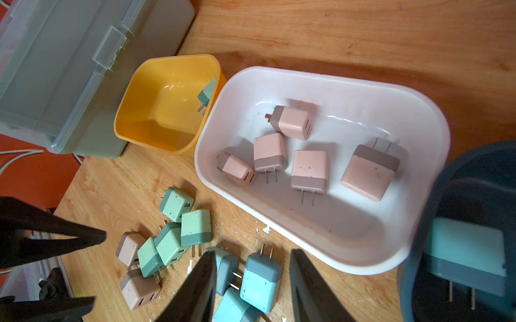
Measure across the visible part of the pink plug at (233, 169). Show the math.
Physical size ~ 2.7 cm
Edge pixels: (229, 177), (241, 160)
Apparent size = sqrt((241 - 229)**2 + (177 - 160)**2) = 21 px
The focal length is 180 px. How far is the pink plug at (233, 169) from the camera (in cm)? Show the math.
Distance from the camera = focal length * physical size / apparent size = 180 * 2.7 / 21 = 23.1 cm
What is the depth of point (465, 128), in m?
0.18
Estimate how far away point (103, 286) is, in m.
0.35
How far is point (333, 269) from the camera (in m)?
0.20
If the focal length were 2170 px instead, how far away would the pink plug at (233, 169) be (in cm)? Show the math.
Distance from the camera = focal length * physical size / apparent size = 2170 * 2.7 / 21 = 279.0 cm
